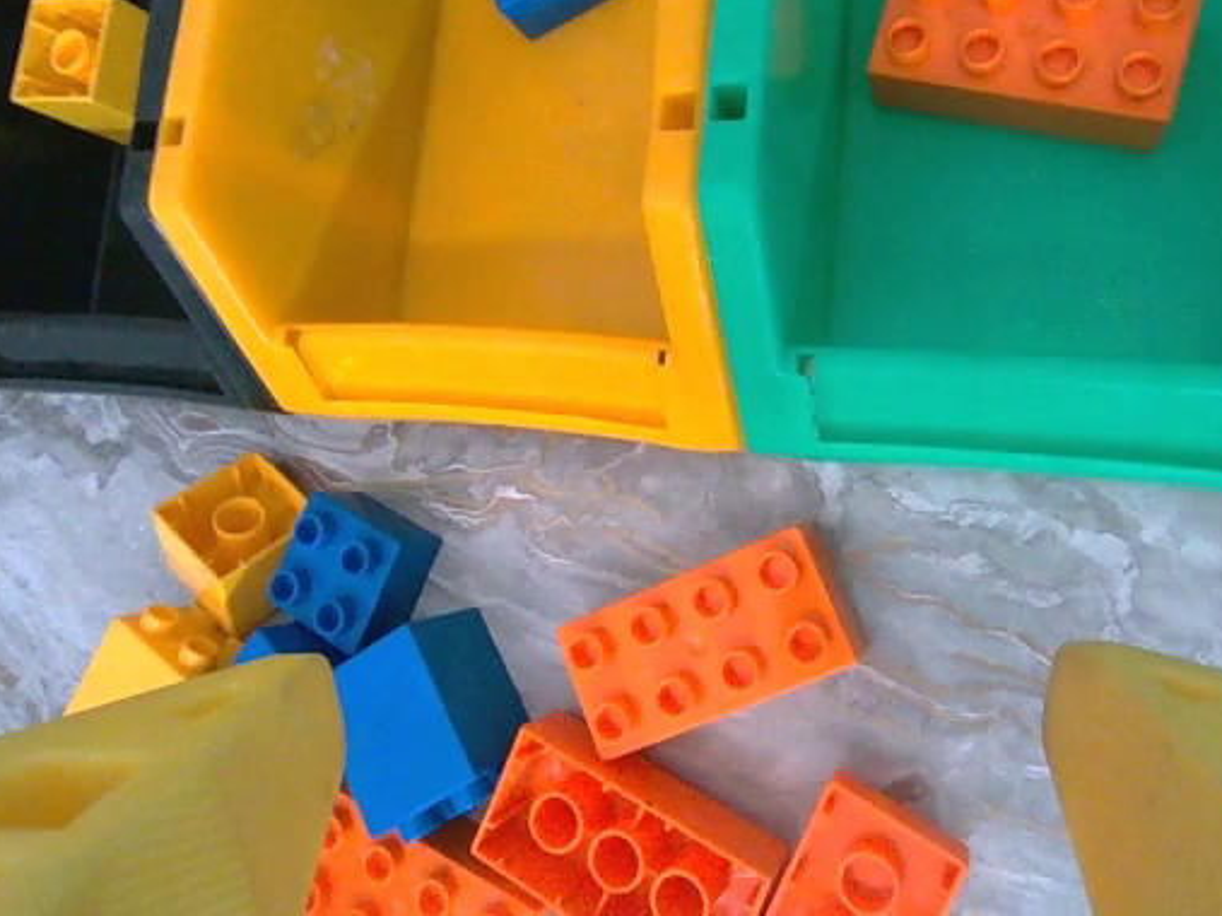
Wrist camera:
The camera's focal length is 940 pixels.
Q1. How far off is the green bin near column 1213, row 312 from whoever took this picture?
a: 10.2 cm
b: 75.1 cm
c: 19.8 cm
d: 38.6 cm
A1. c: 19.8 cm

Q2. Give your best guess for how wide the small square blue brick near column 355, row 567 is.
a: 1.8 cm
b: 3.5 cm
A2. b: 3.5 cm

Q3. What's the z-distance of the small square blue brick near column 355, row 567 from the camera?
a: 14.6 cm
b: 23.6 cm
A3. b: 23.6 cm

